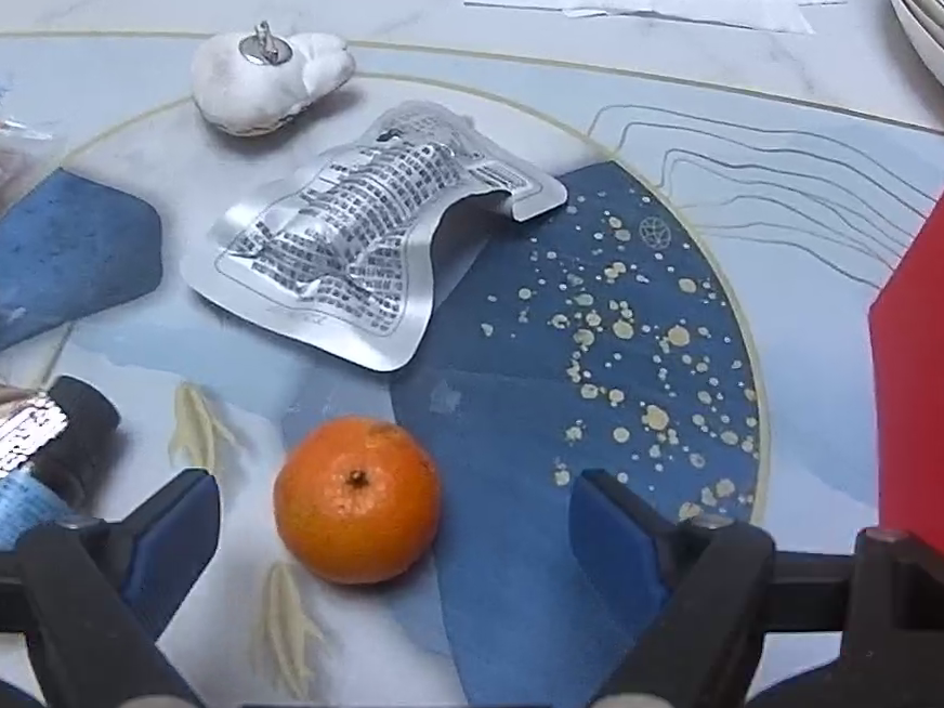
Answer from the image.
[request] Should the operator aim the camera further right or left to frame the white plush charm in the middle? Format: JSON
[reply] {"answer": "left"}
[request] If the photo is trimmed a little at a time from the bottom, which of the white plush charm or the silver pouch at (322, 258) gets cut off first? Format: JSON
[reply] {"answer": "the silver pouch"}
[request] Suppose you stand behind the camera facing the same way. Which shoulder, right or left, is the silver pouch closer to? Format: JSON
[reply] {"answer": "left"}
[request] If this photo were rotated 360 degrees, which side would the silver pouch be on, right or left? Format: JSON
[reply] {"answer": "left"}
